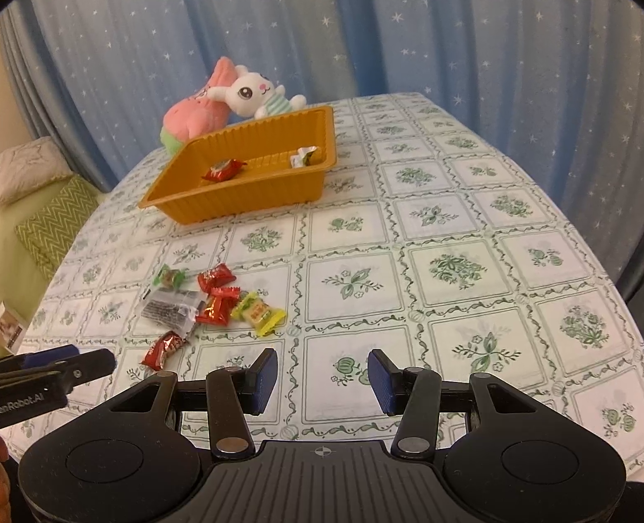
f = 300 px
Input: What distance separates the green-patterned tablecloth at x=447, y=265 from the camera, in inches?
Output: 10.9 inches
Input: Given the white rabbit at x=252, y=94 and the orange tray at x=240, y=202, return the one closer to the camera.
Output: the orange tray
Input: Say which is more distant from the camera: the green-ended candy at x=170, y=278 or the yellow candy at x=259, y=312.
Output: the green-ended candy
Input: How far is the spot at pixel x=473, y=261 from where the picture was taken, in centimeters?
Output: 27.3 centimeters
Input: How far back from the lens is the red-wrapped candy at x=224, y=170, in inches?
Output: 18.2 inches
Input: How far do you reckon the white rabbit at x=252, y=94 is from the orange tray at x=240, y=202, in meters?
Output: 0.310 meters
